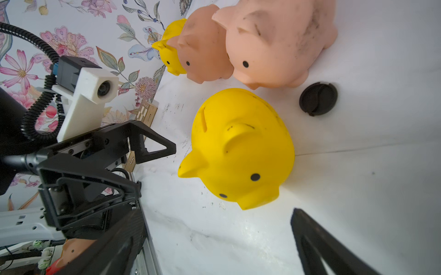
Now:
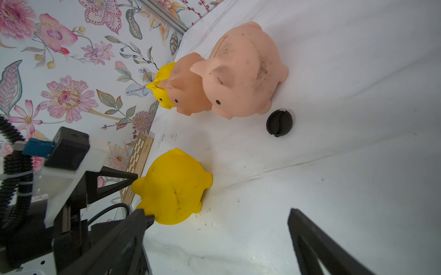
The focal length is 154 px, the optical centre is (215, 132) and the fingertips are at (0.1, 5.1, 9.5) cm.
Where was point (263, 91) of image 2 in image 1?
[307, 54]
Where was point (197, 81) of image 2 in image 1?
[215, 39]
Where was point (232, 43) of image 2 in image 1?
out of view
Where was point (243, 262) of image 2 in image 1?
[254, 249]
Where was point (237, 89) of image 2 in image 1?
[276, 46]
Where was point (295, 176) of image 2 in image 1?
[334, 165]
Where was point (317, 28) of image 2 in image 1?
out of view
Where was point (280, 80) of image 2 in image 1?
[326, 44]
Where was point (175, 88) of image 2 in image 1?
[188, 46]
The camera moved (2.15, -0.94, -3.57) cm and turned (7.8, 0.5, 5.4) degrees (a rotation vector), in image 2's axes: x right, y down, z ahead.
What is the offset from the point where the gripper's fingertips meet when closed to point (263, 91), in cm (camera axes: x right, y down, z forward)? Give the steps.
Same point in image 1: (307, 54)
Lens distortion: small
With the camera's turn undone = (307, 54) rotated by (-7.8, -0.5, -5.4) degrees = (294, 72)
Disparity in x = 294 - 263 = 31 px
Pixels from centre = 294 - 215 = 79 px
Depth = (focal length * move right - pixels from centre * move ahead) / disparity = (154 * 2.15 - 79 * (-3.57)) / 31 = (331.1 - (-282.03)) / 31 = 613.13 / 31 = 19.8 cm
Right of the camera ~ 6.2 cm
Down from the camera ~ -4.9 cm
From the fingertips = (right, down, depth) - fingertips = (6.2, -4.9, 19.8) - (0.1, 5.1, 9.5) = (6.1, -10.0, 10.3) cm
Between the fingers? no
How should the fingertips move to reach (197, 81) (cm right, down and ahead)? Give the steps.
Same point in image 1: (215, 39)
Lens distortion: small, but non-square pixels can throw off triangulation
Depth by eye ~ 28.8 cm
Right of the camera ~ -3.4 cm
Down from the camera ~ -8.9 cm
From the fingertips = (right, down, depth) - fingertips = (-3.4, -8.9, 28.8) - (0.1, 5.1, 9.5) = (-3.5, -14.0, 19.3) cm
Between the fingers? no
